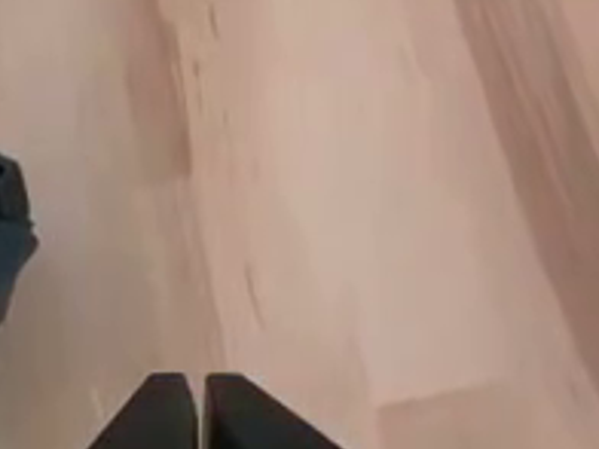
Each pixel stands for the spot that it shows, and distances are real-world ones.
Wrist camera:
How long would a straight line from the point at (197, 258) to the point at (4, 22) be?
That's roughly 6.2in.
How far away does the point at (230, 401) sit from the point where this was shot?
3.8in, roughly.
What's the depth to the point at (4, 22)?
Roughly 17.4in from the viewpoint.
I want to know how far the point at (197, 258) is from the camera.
Roughly 14.9in.
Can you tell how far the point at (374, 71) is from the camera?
Estimated at 15.5in.
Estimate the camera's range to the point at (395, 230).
It's roughly 14.5in from the lens.
